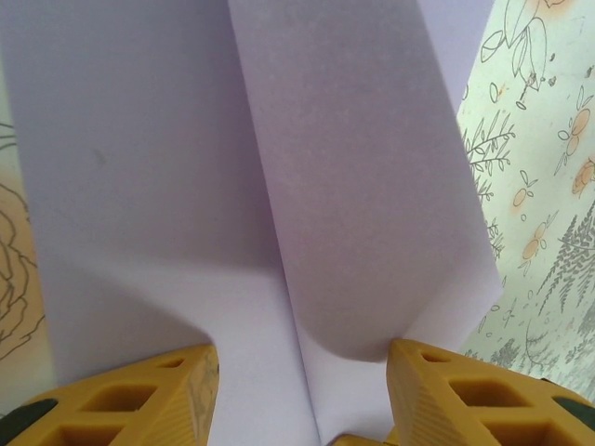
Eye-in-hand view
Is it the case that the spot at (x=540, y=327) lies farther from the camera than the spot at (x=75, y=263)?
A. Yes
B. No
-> A
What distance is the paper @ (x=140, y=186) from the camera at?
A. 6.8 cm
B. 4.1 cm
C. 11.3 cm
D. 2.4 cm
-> A
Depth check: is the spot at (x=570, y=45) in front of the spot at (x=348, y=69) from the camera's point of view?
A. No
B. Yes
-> A
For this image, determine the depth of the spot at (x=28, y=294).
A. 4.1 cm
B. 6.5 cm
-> B
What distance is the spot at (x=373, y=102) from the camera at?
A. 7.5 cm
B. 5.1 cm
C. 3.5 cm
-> A
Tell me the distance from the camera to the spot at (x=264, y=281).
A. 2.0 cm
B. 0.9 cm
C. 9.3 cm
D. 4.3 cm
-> C
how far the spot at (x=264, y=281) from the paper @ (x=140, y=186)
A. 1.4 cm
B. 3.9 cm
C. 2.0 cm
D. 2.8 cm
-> B
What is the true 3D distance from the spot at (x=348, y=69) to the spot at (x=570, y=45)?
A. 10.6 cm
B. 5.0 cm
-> A
